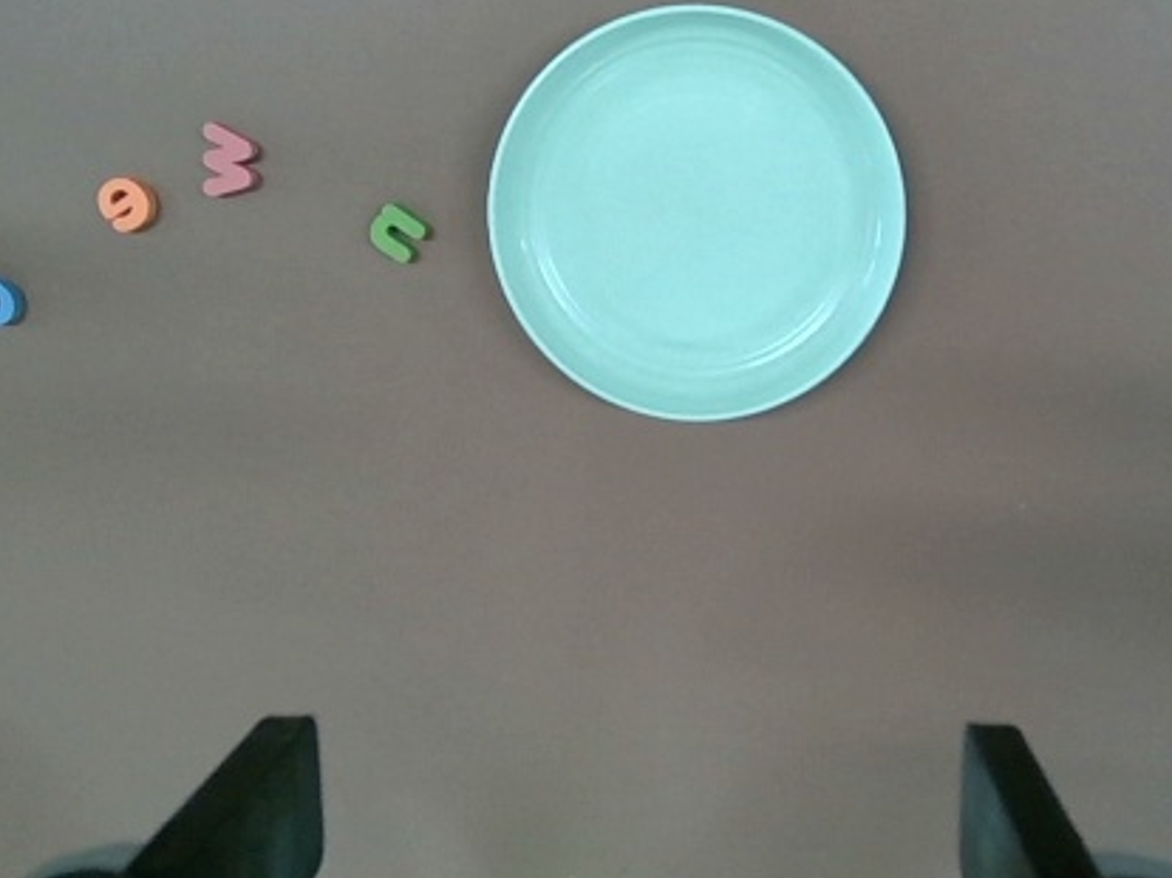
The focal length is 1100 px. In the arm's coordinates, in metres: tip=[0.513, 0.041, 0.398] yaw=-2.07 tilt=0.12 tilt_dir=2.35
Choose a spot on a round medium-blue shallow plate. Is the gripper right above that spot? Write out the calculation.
Round medium-blue shallow plate: at (694, 177)
Where the gripper would land: (721, 287)
Gap right in the picture ≈ -0.012 m
Gap up in the picture ≈ 0.055 m
Picture right, in the arm's axes = (cos(yaw), sin(yaw)) = (cos(-2.07), sin(-2.07)) = (-0.479, -0.878)
Picture up, in the arm's axes = (-sin(yaw), cos(yaw)) = (0.878, -0.479)
Move = gap right × picture right + gap up × picture up = -0.012 × (-0.479, -0.878) + 0.055 × (0.878, -0.479) = (0.054, -0.016) m
Target = tip + move = (0.513, 0.041) + (0.054, -0.016) = (0.567, 0.025) m
Length of the move = √(0.054² + (-0.016)²) = 0.056 m
Lined up (within 0.02 m)? 0.056 ≥ 0.02, so no
